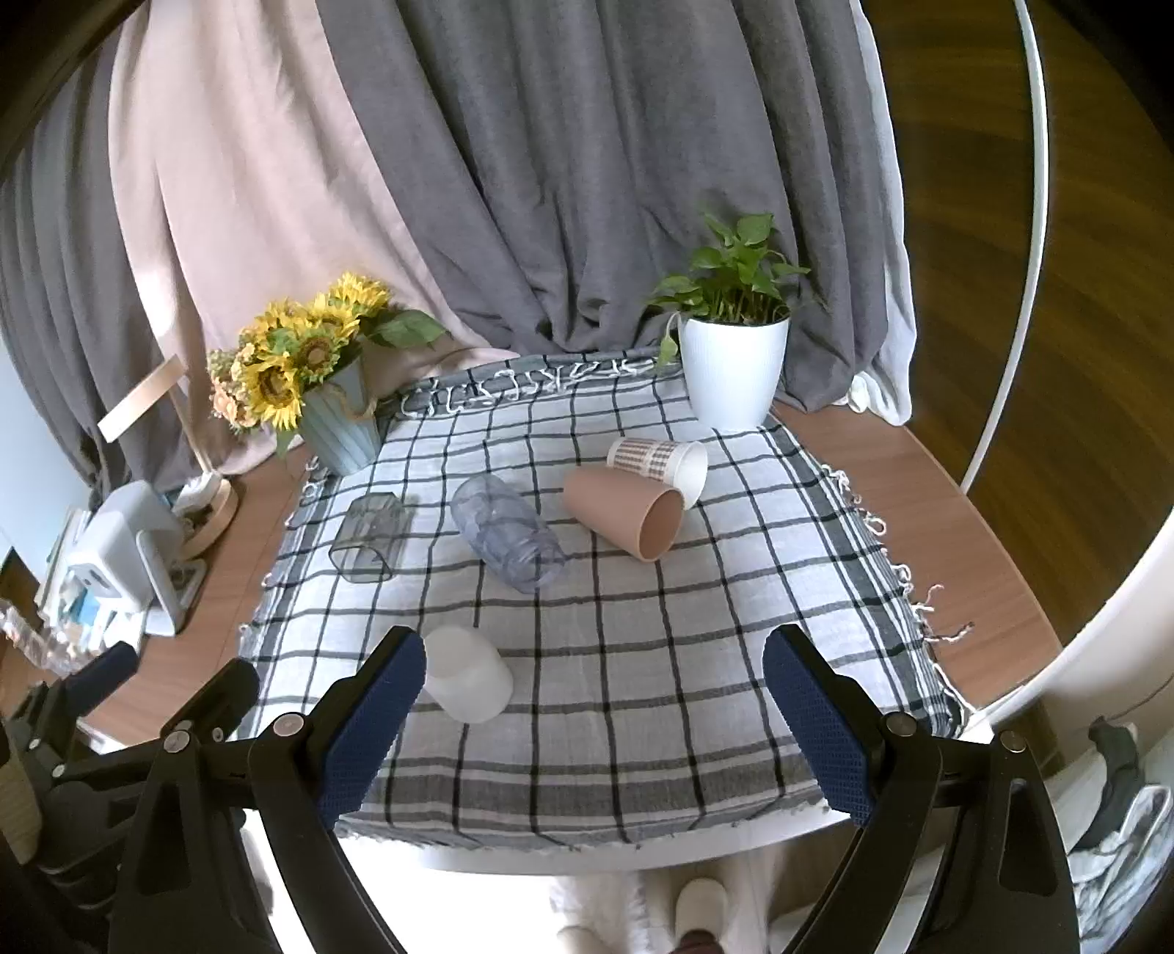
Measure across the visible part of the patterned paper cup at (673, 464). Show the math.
Actual size ≈ 10.1 cm
Edges: (622, 437), (705, 482)
Size in the image = √((705 - 622)² + (482 - 437)²) = 94 px
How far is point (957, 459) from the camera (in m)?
0.440
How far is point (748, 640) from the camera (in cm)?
35.2
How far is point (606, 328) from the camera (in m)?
0.630
